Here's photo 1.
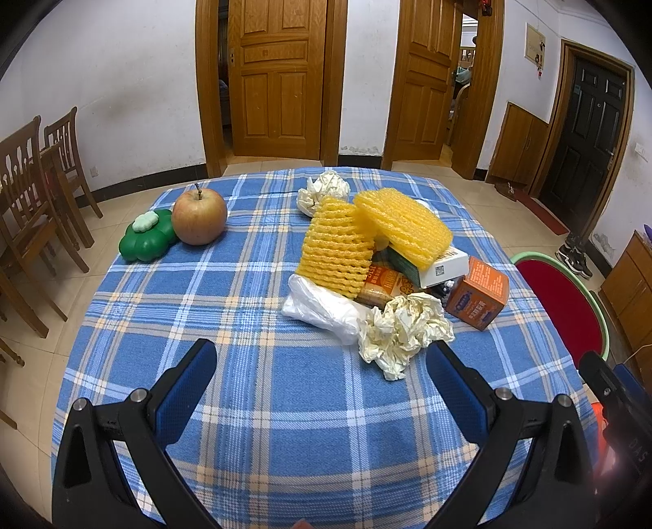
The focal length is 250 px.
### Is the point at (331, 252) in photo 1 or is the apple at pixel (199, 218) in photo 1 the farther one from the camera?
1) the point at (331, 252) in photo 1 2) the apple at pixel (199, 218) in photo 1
2

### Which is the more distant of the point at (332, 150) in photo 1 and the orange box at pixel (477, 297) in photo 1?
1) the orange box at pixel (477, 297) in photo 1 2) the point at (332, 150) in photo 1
2

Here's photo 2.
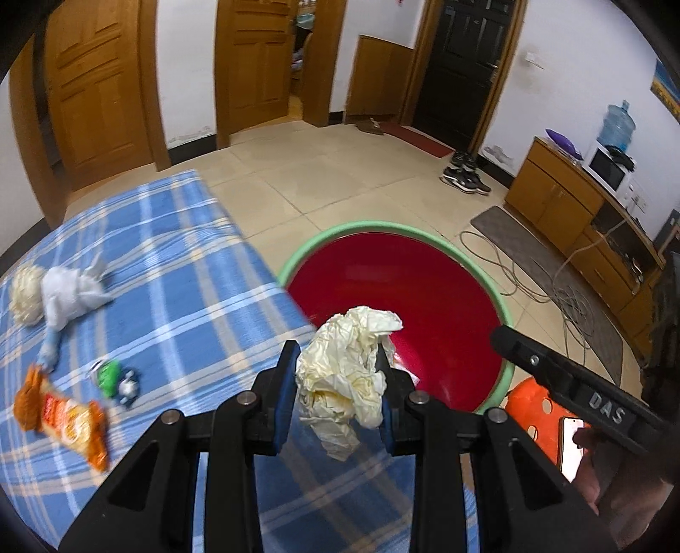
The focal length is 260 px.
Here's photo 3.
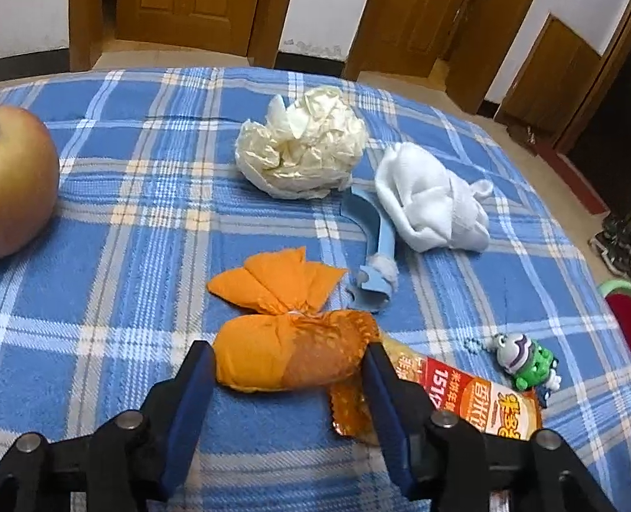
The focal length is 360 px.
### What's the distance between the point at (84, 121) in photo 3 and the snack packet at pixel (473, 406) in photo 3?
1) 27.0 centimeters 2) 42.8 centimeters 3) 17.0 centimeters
1

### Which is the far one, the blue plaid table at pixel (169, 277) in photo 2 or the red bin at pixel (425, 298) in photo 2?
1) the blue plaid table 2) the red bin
2

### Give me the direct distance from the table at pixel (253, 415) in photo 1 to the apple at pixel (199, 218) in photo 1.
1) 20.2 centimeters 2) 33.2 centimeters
1

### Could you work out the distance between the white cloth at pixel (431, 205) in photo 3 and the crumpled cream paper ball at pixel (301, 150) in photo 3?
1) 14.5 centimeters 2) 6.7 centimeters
2

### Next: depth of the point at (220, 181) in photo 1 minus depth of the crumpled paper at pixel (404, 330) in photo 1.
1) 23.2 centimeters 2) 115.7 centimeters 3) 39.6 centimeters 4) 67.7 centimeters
1

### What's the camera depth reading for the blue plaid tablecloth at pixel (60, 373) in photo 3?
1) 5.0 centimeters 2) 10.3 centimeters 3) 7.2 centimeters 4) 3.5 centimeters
2

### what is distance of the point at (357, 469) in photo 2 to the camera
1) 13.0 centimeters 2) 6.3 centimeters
1

